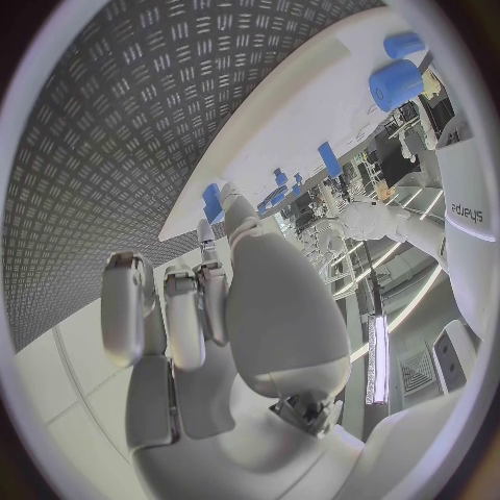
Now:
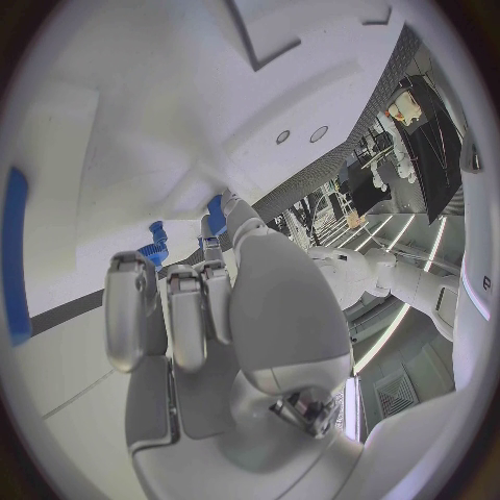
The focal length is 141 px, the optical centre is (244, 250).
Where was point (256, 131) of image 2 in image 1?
[343, 143]
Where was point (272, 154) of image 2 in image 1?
[342, 148]
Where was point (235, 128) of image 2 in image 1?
[339, 143]
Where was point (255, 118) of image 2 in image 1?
[344, 140]
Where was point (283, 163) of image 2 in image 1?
[343, 150]
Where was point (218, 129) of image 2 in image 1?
[336, 143]
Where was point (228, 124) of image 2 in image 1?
[339, 142]
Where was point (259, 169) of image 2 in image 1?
[335, 153]
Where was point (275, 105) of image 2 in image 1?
[350, 136]
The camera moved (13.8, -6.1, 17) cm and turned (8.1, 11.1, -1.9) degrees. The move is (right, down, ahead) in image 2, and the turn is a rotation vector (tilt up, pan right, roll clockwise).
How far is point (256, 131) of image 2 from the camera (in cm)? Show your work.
Same point in image 1: (343, 143)
Lens distortion: too large to triangulate
Estimated depth ≈ 8.1 cm
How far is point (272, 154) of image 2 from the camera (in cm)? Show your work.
Same point in image 1: (342, 148)
Lens distortion: too large to triangulate
Estimated depth ≈ 11.6 cm
